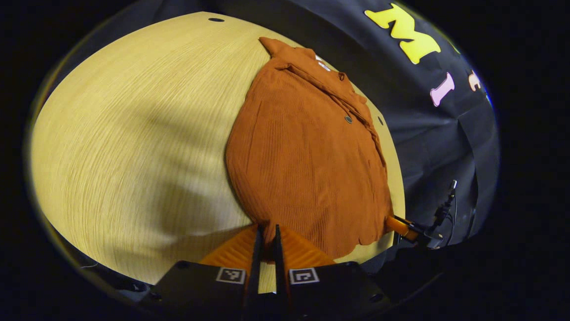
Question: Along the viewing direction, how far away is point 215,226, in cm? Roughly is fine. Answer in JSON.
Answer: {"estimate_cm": 10}

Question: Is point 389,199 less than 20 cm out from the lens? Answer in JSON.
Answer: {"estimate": false}

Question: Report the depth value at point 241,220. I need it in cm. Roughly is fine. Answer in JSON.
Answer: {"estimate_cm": 11}

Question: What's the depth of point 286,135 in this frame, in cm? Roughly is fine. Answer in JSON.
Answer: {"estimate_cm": 17}

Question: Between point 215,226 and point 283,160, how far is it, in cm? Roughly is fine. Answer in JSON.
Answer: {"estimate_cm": 9}

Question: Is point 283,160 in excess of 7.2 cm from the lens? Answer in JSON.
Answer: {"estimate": true}

